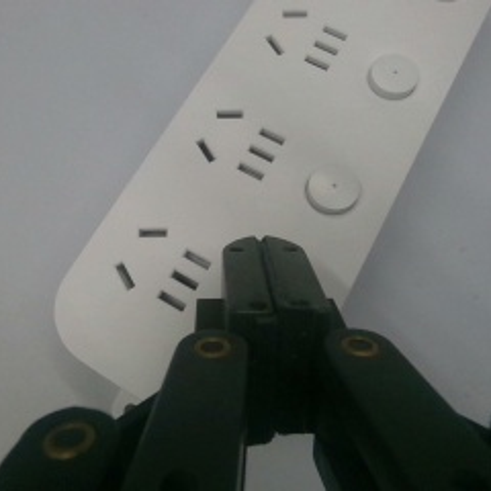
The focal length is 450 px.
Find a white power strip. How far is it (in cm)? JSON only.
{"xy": [281, 158], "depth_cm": 12.5}
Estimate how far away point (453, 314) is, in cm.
14.3
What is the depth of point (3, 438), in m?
0.134
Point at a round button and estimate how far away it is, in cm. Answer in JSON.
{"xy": [395, 76], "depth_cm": 13.0}
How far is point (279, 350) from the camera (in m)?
0.072
